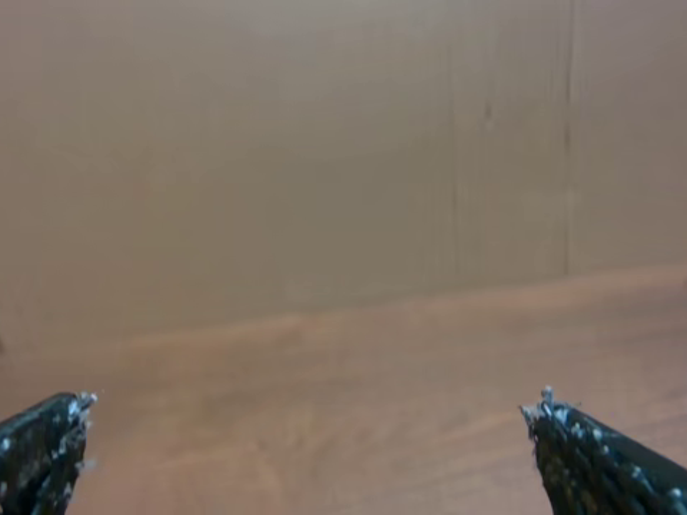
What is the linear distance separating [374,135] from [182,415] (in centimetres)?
39.2

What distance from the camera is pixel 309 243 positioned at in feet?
2.057

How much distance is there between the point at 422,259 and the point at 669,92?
0.358 m

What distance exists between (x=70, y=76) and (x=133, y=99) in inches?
3.14

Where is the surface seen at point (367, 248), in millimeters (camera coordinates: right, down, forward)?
(31, -13, 632)

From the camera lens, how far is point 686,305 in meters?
0.535

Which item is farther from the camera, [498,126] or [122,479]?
[498,126]

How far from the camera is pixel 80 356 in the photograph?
2.022 feet

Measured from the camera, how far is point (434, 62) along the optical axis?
22.06 inches

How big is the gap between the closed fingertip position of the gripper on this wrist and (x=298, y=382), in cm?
41.1

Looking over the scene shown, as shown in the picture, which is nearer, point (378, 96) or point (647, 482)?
point (647, 482)

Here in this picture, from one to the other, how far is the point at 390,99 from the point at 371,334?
287 millimetres

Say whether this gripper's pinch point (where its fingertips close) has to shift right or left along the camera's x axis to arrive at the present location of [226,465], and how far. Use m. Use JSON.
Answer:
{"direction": "left", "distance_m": 0.094}

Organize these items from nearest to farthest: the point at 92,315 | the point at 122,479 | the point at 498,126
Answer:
the point at 122,479 < the point at 498,126 < the point at 92,315

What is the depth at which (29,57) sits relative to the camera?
539 millimetres

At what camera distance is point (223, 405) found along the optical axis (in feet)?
1.553

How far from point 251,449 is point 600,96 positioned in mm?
567

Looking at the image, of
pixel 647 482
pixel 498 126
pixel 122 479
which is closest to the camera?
pixel 647 482

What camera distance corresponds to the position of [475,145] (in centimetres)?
59.4

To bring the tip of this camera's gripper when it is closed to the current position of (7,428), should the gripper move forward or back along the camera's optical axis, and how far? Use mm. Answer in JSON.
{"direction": "back", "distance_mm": 24}

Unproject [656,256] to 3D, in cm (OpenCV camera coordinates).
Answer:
(42.5, -0.1, 65.3)

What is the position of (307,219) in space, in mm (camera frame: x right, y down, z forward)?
(-49, -50, 616)

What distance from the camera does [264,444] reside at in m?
0.411

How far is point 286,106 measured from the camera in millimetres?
569

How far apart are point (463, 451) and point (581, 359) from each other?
0.175m

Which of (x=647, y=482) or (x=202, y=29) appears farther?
(x=202, y=29)

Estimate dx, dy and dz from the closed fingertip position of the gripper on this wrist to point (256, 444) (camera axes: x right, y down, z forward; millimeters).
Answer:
(-72, 133, 317)
